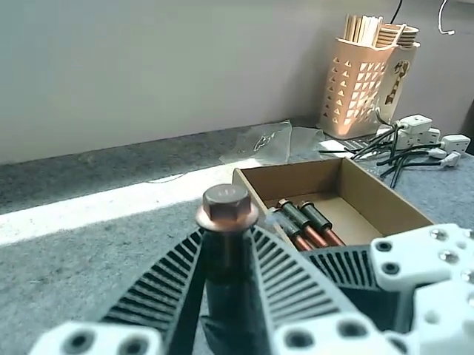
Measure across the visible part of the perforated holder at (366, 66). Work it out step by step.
Real span ≈ 16.2 cm
Opposite edges: (345, 138), (363, 46)
Span in the image = √((363 − 345)² + (138 − 46)²) = 94 px
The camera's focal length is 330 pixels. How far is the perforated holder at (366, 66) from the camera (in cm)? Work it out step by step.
Distance = focal length × real span ÷ span in the image = 330 × 16.2 ÷ 94 = 56.9 cm
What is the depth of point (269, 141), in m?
0.534
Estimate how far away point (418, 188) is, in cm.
47.9
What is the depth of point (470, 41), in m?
0.922
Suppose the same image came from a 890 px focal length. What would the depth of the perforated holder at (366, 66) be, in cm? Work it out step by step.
Distance = focal length × real span ÷ span in the image = 890 × 16.2 ÷ 94 = 153.4 cm
